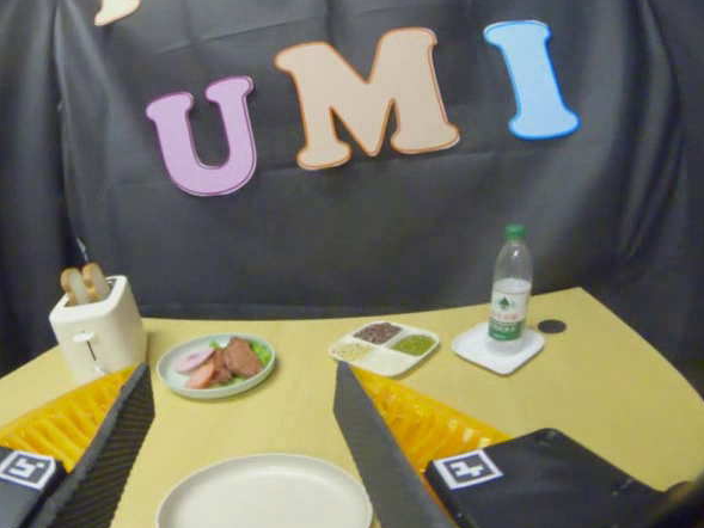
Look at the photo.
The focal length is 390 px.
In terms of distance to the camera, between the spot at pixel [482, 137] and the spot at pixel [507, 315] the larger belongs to the spot at pixel [482, 137].
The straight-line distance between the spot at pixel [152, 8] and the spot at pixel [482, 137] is 38.9 inches.
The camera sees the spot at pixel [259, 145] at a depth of 34.3 inches.
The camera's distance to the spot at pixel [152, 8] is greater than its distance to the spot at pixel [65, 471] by 28.3 inches.
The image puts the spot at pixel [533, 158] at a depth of 31.9 inches.
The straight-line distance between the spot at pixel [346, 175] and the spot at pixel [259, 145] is 8.8 inches.
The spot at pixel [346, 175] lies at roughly 34.3 inches from the camera.
